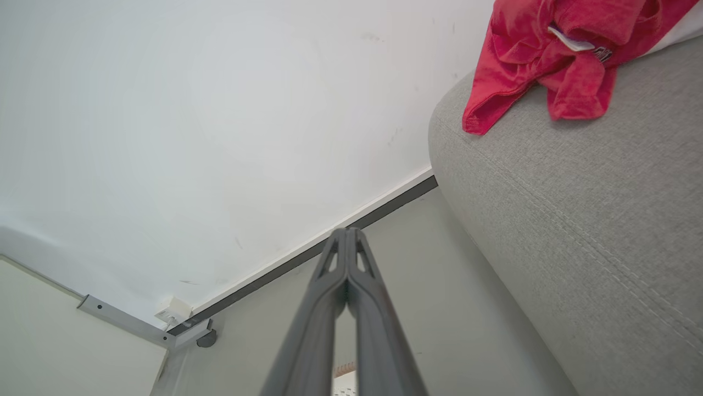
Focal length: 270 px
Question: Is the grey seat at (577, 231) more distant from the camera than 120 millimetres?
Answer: Yes

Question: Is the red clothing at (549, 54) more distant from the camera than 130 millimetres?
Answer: Yes

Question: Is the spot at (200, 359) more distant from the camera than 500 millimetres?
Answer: Yes

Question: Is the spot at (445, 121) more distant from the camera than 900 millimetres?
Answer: No

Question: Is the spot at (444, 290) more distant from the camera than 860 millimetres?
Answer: No

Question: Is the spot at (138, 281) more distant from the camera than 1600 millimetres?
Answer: No

